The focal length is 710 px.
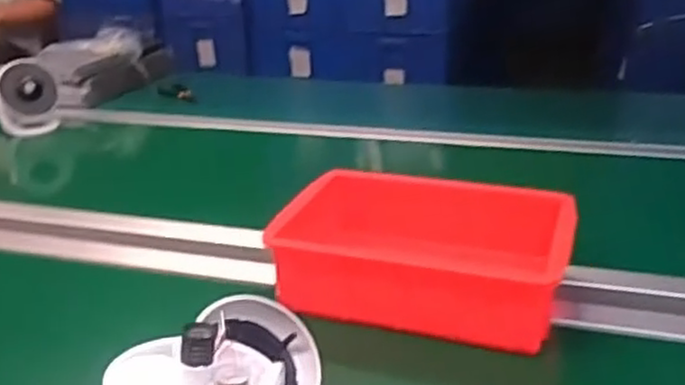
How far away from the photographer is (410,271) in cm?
67.7

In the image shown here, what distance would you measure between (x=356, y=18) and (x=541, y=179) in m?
1.039

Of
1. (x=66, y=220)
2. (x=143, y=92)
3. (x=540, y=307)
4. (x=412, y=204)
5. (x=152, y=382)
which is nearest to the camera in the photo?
(x=152, y=382)

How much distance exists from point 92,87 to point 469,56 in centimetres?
148.8

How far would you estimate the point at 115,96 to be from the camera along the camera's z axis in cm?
152.7

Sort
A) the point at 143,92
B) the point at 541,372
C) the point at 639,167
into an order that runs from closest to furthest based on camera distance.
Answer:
the point at 541,372
the point at 143,92
the point at 639,167

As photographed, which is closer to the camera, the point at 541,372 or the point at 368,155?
the point at 541,372

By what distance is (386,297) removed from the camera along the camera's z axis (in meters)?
0.690

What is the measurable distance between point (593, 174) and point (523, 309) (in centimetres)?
128.8

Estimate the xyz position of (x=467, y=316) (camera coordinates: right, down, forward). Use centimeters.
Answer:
(11.5, 11.5, 66.5)

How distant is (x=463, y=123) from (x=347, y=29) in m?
0.563

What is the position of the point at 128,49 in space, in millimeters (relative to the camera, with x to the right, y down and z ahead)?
(-480, -322, 1589)

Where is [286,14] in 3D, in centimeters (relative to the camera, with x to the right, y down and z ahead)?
(-21.8, -69.2, 276.9)

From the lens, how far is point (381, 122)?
2471 millimetres

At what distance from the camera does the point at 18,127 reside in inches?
53.69

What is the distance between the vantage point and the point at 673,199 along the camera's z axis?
1.684 metres

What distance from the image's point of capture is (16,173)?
1.372 meters

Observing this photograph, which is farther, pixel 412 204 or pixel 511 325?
pixel 412 204

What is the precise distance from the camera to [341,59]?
2730mm

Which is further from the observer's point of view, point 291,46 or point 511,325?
point 291,46

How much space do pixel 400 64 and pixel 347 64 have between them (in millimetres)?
214

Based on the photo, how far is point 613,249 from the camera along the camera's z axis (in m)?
1.823

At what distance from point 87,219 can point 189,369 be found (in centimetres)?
74.0
